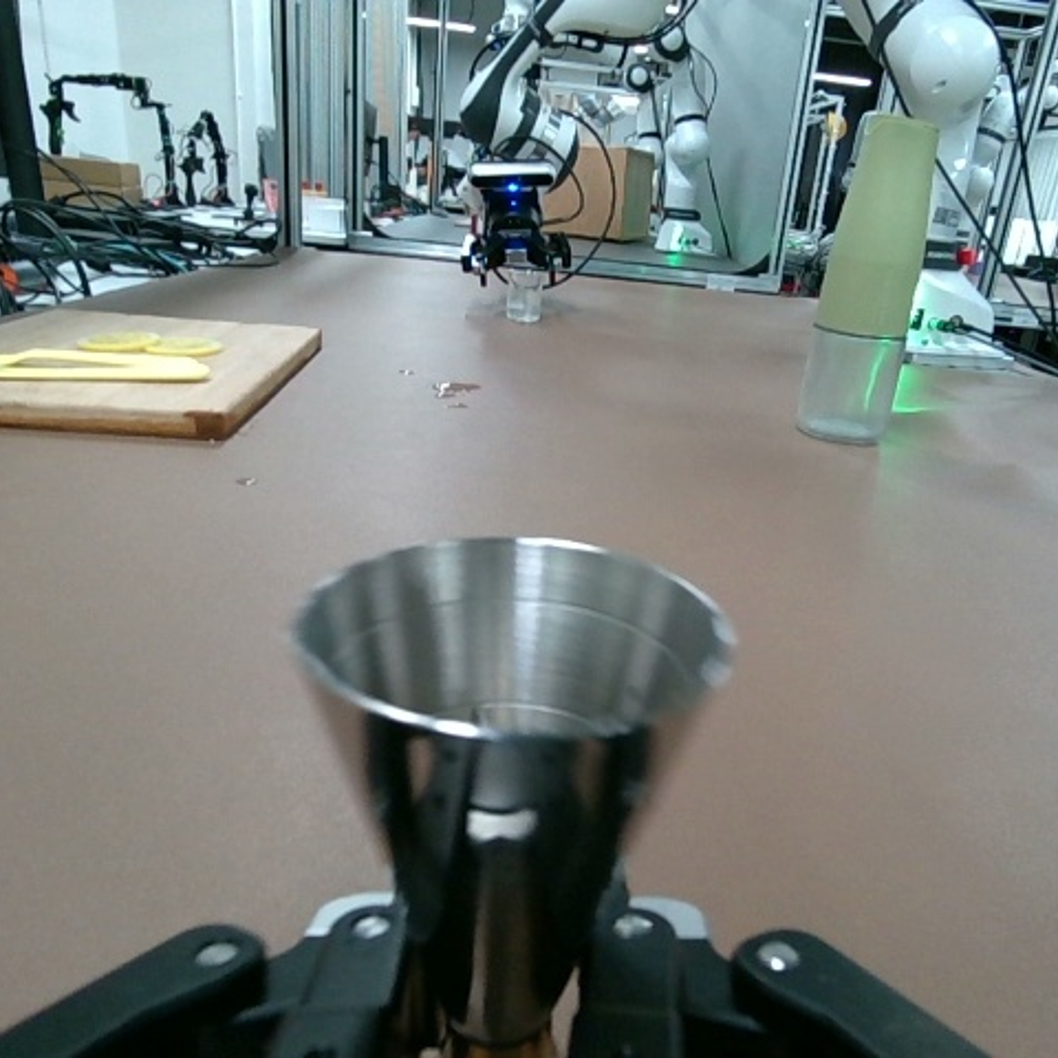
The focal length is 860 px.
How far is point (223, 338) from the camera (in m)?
0.72
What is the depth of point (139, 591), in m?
0.33
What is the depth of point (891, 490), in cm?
56.0
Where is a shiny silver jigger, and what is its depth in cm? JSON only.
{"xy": [505, 682], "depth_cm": 11.0}
